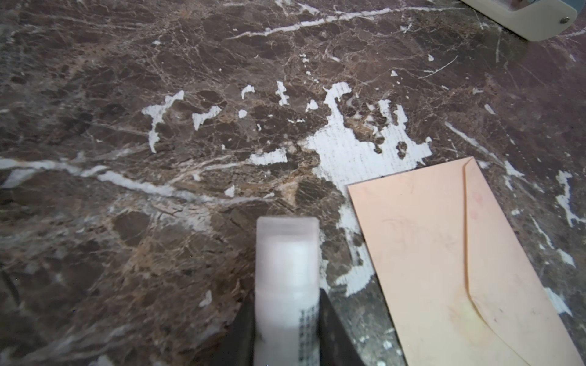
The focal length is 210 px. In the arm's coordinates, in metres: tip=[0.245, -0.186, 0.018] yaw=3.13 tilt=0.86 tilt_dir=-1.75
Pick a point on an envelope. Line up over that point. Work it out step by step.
Envelope: at (428, 253)
Spot straight below the gripper: (283, 301)
Gap right in the picture ≈ 0.093 m
Gap up in the picture ≈ 0.020 m
Picture right, in the arm's axes = (cos(yaw), sin(yaw)) = (cos(3.13), sin(3.13)) = (-1.000, 0.012)
Picture up, in the arm's axes = (-sin(yaw), cos(yaw)) = (-0.012, -1.000)
Move = gap right × picture right + gap up × picture up = 0.093 × (-1.000, 0.012) + 0.020 × (-0.012, -1.000) = (-0.093, -0.019) m
Goal = tip + move = (0.245, -0.186) + (-0.093, -0.019) = (0.152, -0.205) m
Length of the move = √((-0.093)² + (-0.019)²) = 0.095 m
Lined up before the move (within 0.02 m)? 0.095 ≥ 0.02, so no
